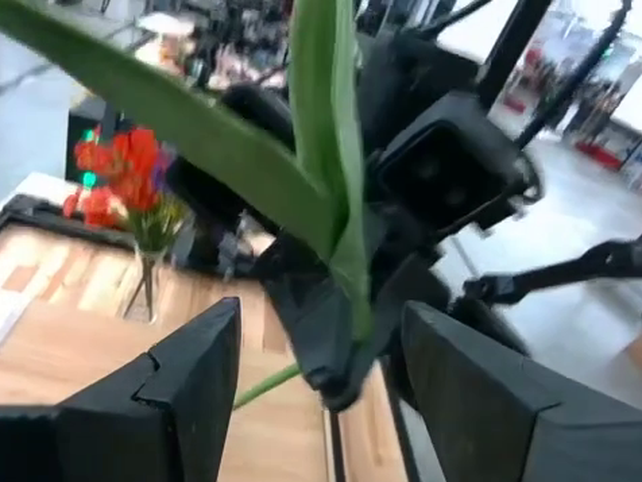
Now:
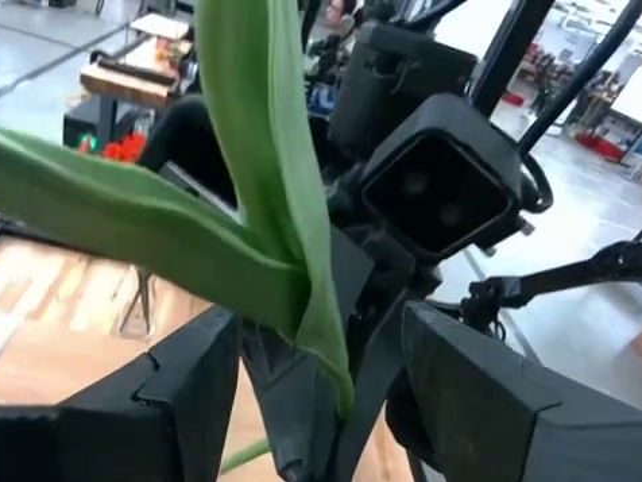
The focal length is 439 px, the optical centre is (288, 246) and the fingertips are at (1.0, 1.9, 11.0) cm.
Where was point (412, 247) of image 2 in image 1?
[420, 221]
